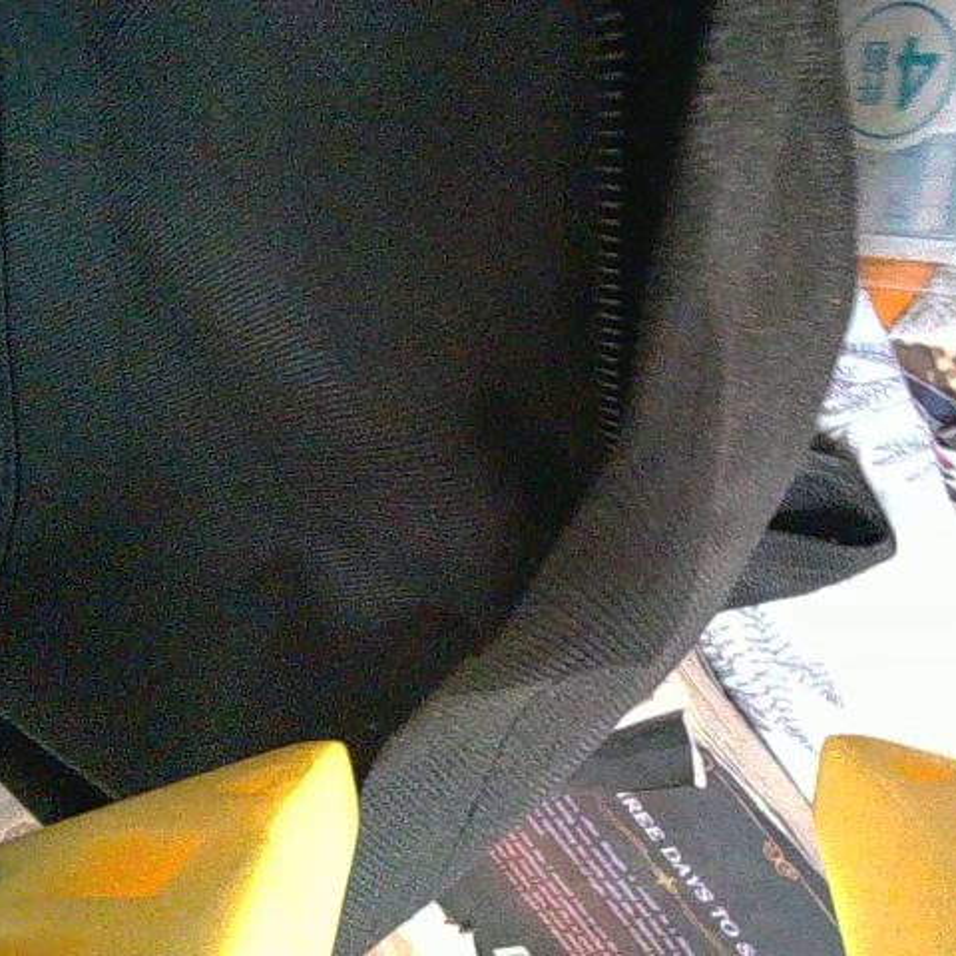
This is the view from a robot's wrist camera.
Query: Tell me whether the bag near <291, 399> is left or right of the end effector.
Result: Left
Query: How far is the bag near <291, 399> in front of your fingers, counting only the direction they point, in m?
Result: 0.093 meters
